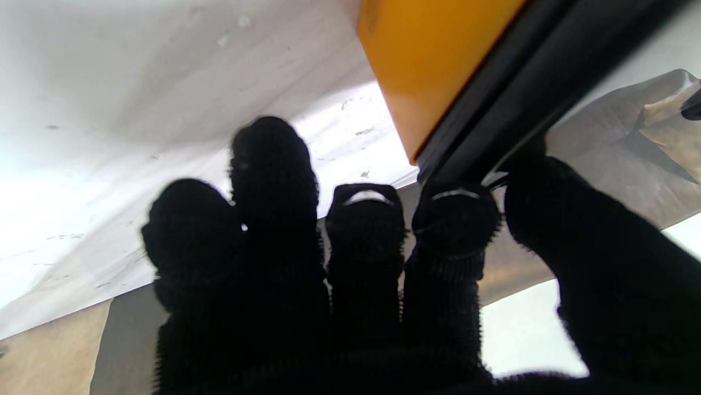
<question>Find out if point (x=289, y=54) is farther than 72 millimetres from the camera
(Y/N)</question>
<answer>Y.</answer>
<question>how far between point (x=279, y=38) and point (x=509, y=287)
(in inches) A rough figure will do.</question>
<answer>16 inches.</answer>
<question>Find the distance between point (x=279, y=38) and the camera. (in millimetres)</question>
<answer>110 millimetres.</answer>
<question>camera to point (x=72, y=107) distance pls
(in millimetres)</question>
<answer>103 millimetres.</answer>
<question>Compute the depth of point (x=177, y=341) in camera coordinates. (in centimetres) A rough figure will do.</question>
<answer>7 centimetres.</answer>
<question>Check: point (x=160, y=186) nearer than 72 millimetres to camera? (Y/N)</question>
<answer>N.</answer>
